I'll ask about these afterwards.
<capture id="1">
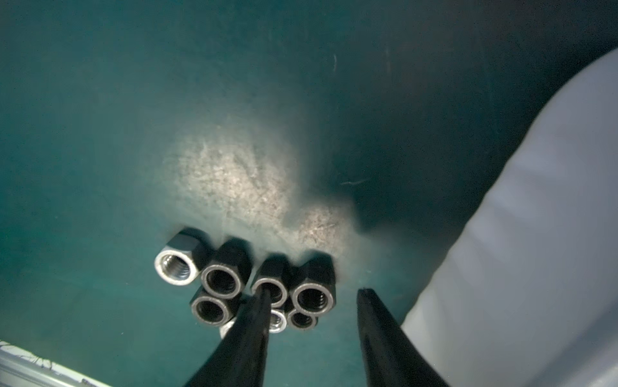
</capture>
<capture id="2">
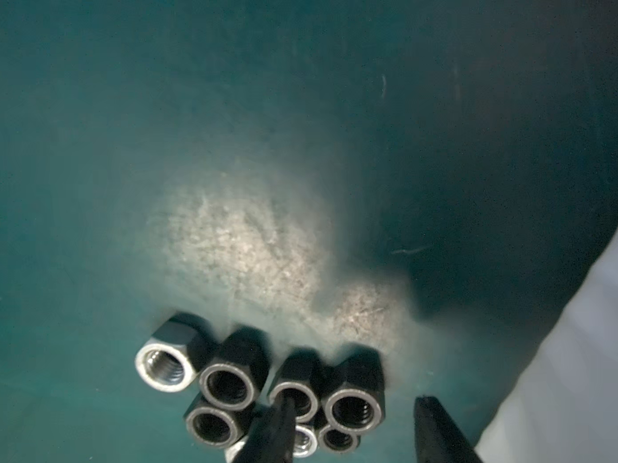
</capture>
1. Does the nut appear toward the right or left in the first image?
Left
